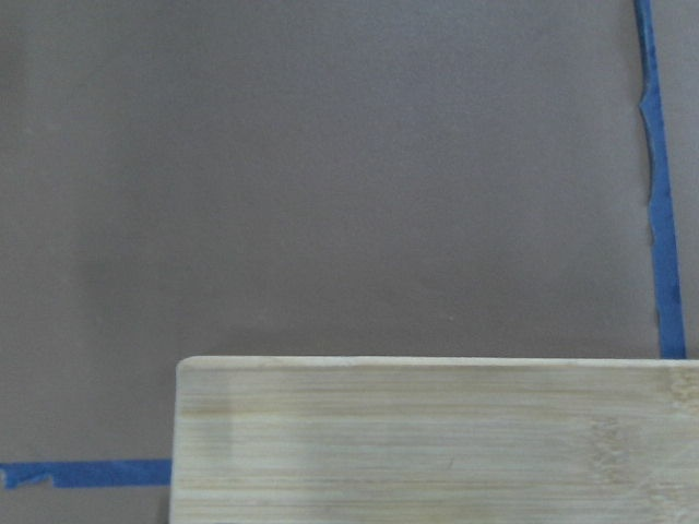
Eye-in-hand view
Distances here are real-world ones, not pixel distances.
**Question:** how far the point at (184, 405) from the point at (542, 390)
**Answer:** 130 millimeters.

**Question:** how far the point at (94, 425) from the point at (461, 44)
**Answer:** 218 millimeters.

**Question:** how far the point at (469, 505) from the point at (322, 302)
**Answer:** 91 millimeters.

**Question:** Please verify whether the lens is less than 500 millimeters from the point at (184, 405).
**Answer:** Yes.

**Question:** How far off is the point at (469, 505) from whoever took this picture?
**Answer:** 178 millimeters.

**Question:** Camera-to-point at (322, 302) range?
**Answer:** 204 millimeters.

